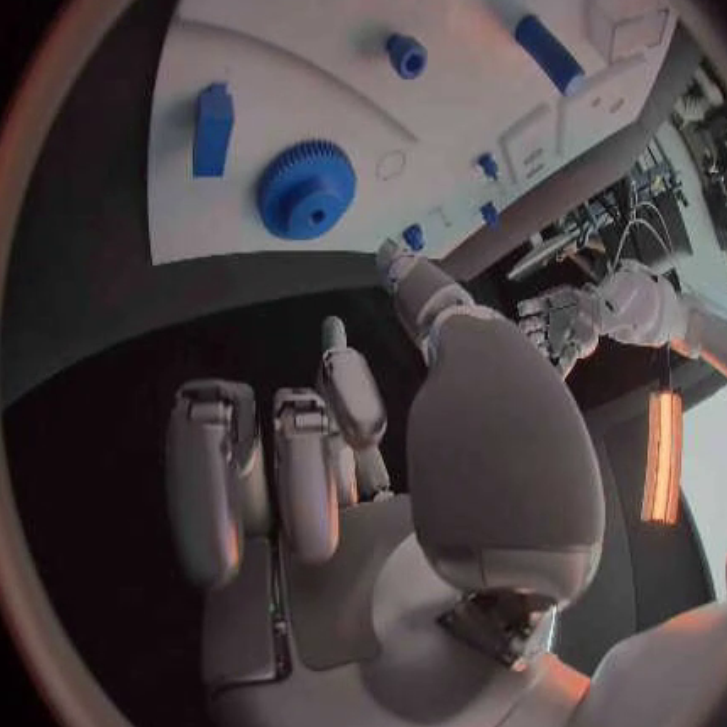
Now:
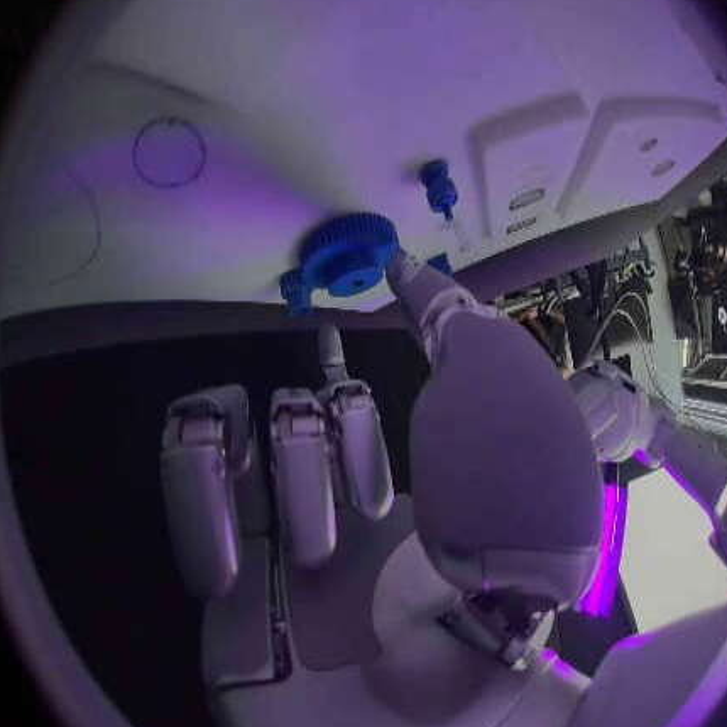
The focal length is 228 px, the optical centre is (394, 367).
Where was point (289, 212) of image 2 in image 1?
[421, 189]
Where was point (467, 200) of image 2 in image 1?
[501, 166]
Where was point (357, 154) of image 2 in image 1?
[454, 159]
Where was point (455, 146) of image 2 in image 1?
[493, 145]
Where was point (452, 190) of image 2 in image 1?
[495, 164]
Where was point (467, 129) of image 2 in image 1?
[497, 137]
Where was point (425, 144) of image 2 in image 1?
[480, 148]
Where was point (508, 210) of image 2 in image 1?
[524, 165]
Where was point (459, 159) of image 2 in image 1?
[495, 150]
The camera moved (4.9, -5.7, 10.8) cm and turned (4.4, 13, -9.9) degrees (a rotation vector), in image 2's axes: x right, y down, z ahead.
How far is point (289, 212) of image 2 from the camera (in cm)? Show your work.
Same point in image 1: (421, 189)
Lens distortion: too large to triangulate
Depth ≈ 8.6 cm
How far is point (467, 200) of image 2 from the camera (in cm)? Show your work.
Same point in image 1: (501, 166)
Lens distortion: too large to triangulate
Depth ≈ 11.7 cm
